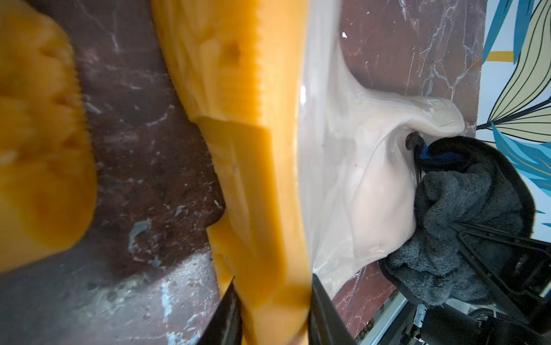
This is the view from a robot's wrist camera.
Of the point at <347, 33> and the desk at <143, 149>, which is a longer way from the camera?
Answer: point at <347, 33>
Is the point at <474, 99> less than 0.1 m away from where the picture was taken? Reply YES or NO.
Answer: NO
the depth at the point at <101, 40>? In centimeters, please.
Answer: 8.1
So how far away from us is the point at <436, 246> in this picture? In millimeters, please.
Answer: 193
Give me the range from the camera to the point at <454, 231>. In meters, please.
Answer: 0.191
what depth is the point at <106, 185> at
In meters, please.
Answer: 0.088
